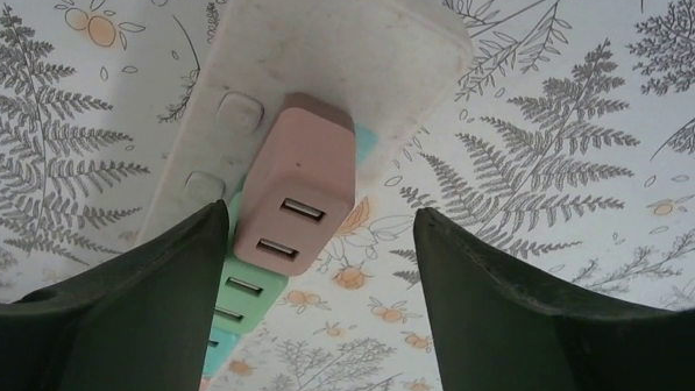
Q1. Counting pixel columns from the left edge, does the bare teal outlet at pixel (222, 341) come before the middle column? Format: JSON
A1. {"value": "yes"}

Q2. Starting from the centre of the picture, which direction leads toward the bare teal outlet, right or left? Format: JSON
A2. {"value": "left"}

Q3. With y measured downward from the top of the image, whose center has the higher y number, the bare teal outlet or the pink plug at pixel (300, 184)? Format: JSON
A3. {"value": "the bare teal outlet"}

